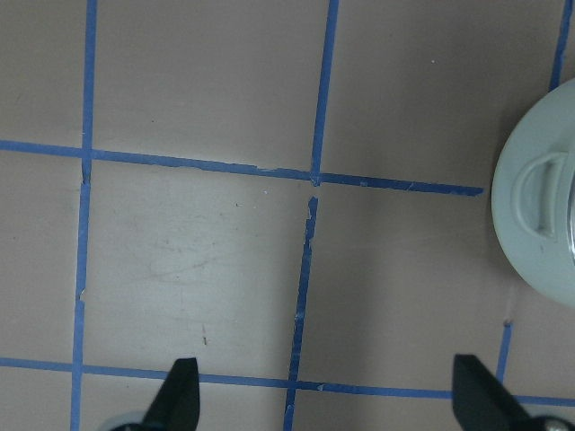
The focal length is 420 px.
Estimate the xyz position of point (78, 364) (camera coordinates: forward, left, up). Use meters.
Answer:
(0.461, 0.234, -0.163)

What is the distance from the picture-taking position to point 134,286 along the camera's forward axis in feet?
1.48

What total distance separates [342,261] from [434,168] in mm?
140

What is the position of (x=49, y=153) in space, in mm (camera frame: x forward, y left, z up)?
(429, 248, 65)

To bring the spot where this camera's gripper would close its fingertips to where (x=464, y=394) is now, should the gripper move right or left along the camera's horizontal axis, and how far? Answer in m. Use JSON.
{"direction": "right", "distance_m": 0.044}

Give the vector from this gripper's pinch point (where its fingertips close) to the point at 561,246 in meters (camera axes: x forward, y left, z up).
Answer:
(0.174, -0.206, 0.034)

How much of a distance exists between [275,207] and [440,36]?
9.67 inches

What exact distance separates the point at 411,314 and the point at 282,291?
147 millimetres

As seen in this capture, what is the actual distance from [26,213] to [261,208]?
0.25 meters

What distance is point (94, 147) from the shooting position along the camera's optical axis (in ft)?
1.41

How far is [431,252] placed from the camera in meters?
0.46

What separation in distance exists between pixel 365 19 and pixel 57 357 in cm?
49.0

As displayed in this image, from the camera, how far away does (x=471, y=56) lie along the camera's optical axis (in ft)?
1.42

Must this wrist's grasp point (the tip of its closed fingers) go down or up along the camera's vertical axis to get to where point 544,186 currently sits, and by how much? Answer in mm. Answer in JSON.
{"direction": "up", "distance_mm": 83}

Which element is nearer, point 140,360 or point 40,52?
point 40,52

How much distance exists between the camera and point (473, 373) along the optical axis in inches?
5.10

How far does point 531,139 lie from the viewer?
0.38 meters

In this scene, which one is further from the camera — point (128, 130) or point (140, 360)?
point (140, 360)

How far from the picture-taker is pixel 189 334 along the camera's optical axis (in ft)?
1.51

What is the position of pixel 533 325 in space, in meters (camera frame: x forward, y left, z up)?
(0.475, -0.278, -0.124)

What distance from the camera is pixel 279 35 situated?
0.42 metres

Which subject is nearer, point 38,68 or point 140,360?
point 38,68

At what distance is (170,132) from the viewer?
16.96 inches

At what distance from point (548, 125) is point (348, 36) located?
206mm

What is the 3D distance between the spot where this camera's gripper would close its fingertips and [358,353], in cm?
33.3
